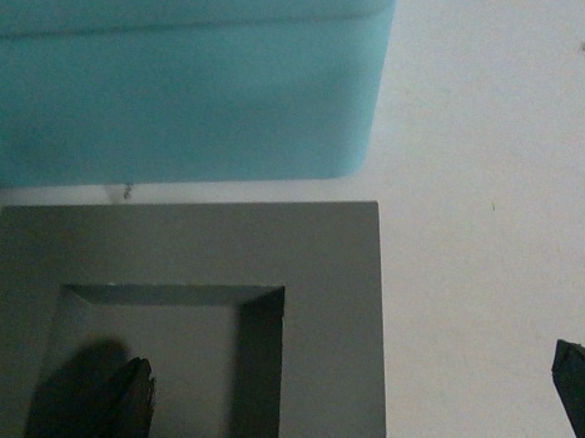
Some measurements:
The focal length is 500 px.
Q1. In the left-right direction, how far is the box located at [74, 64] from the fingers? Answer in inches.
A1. 3 inches left

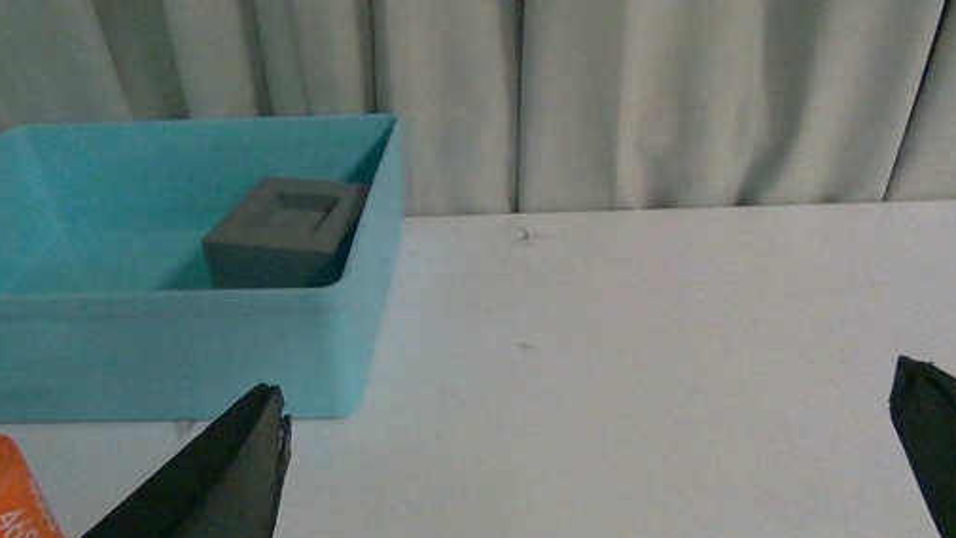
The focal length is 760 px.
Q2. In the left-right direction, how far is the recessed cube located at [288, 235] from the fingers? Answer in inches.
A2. 6 inches left

